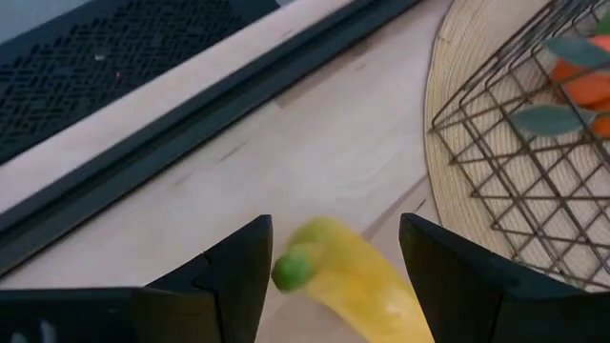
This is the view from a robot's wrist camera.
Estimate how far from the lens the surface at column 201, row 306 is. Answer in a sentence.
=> The camera is 5.3 centimetres from the surface at column 201, row 306.
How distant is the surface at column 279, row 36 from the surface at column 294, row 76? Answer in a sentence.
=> It comes to 2.8 centimetres.
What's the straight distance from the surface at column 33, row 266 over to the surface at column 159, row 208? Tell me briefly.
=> approx 6.0 centimetres
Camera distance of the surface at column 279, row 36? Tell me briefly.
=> Close to 18.2 centimetres.
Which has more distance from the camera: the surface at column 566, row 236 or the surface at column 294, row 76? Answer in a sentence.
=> The surface at column 566, row 236 is more distant.
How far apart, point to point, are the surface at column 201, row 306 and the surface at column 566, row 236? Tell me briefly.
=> Close to 26.5 centimetres.
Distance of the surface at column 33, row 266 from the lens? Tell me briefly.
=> Depth: 14.4 centimetres.
